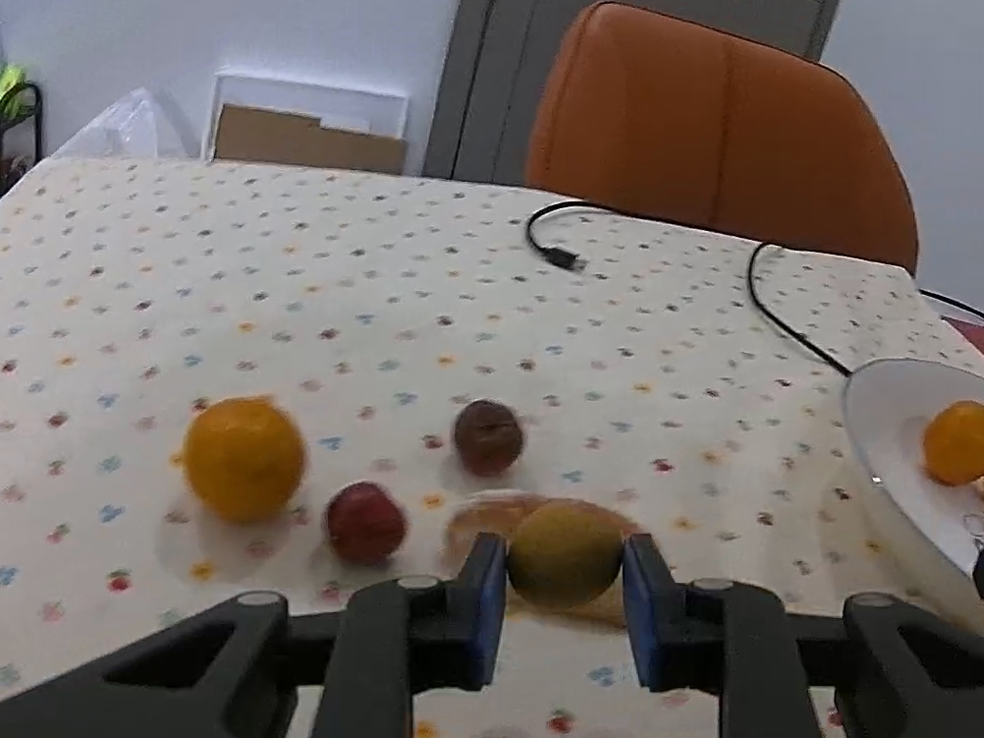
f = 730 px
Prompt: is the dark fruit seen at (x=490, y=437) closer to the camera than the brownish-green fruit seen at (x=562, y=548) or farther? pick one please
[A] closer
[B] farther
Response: B

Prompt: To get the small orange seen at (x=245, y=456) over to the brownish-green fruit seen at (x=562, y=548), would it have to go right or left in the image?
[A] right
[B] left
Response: A

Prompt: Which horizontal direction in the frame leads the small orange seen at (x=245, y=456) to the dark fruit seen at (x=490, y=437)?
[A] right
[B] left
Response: A

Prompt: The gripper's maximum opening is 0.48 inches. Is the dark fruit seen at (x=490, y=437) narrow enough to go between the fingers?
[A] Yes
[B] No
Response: B

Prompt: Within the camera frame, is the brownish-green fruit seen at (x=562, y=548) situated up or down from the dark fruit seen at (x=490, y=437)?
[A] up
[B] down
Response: B

